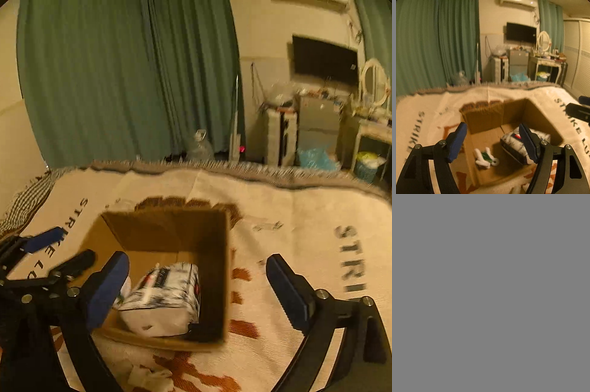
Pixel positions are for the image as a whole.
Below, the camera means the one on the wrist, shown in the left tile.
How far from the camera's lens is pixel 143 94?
1.606m

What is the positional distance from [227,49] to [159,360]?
2.222m

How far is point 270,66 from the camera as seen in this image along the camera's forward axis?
55.09 inches

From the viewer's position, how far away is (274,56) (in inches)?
52.15

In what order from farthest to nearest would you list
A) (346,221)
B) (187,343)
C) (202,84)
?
(202,84) > (346,221) > (187,343)

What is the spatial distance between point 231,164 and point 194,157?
1.185 m

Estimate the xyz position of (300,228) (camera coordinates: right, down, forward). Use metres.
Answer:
(0.199, 0.062, 0.312)

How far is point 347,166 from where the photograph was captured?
138.4cm

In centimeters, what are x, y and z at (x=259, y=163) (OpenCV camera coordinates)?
(72.9, -37.2, 202.7)

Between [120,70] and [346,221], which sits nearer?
[346,221]

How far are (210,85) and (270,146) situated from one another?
3.067ft

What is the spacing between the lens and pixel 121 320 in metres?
0.232

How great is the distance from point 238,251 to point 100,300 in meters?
0.274

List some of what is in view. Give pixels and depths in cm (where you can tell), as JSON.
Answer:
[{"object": "striped cloth", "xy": [26, 201]}, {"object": "cream blanket", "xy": [303, 240], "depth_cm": 28.8}]

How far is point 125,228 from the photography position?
1.003 ft

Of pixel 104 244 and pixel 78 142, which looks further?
pixel 78 142

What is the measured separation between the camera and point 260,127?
71.65 inches

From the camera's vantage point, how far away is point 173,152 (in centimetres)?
228.7
